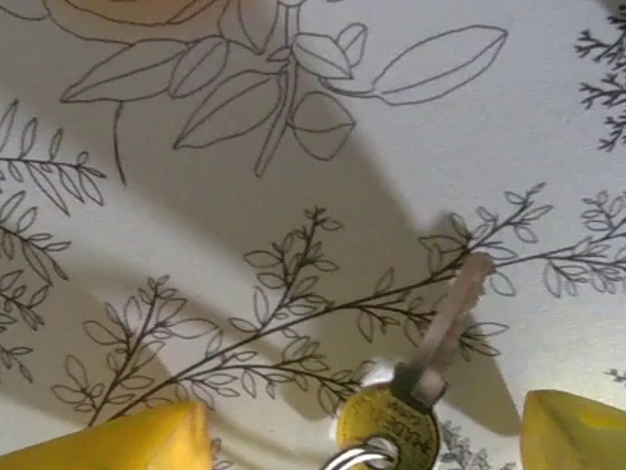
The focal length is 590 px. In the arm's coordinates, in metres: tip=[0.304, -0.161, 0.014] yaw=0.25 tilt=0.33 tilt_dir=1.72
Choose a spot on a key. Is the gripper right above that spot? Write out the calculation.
Key: pixel (427, 355)
Spot straight below the gripper: (364, 424)
Gap right in the picture ≈ 0.010 m
Gap up in the picture ≈ 0.012 m
Picture right, in the arm's axes = (cos(yaw), sin(yaw)) = (cos(0.25), sin(0.25)) = (0.969, 0.247)
Picture up, in the arm's axes = (-sin(yaw), cos(yaw)) = (-0.247, 0.969)
Move = gap right × picture right + gap up × picture up = 0.010 × (0.969, 0.247) + 0.012 × (-0.247, 0.969) = (0.007, 0.014) m
Goal = tip + move = (0.304, -0.161) + (0.007, 0.014) = (0.311, -0.147) m
Distance to move = √(0.007² + 0.014²) = 0.016 m
Lined up (within 0.02 m)? 0.016 < 0.02, so yes
